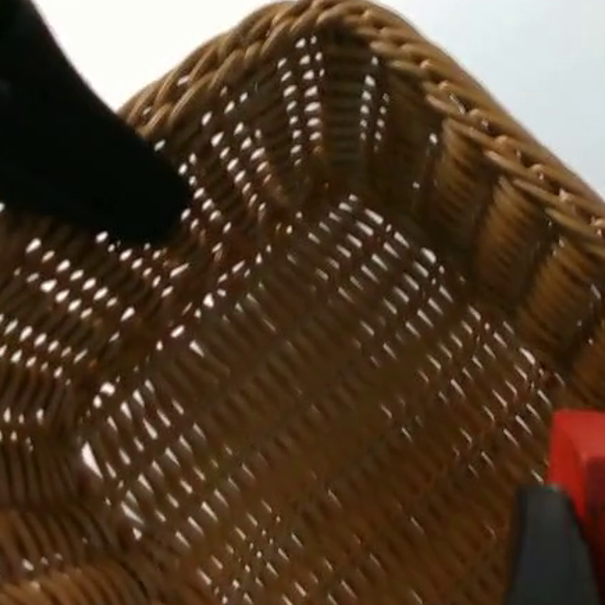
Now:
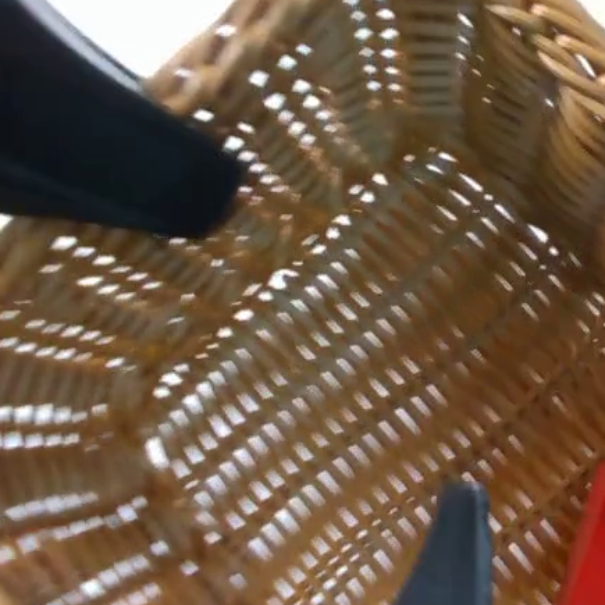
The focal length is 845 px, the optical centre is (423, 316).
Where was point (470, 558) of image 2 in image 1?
on the gripper
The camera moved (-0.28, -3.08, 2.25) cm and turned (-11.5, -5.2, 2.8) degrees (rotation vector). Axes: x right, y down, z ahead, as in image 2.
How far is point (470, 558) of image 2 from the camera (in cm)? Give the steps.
Match in image 1: it moves with the camera, so can't triangulate
Depth ~ 9.5 cm
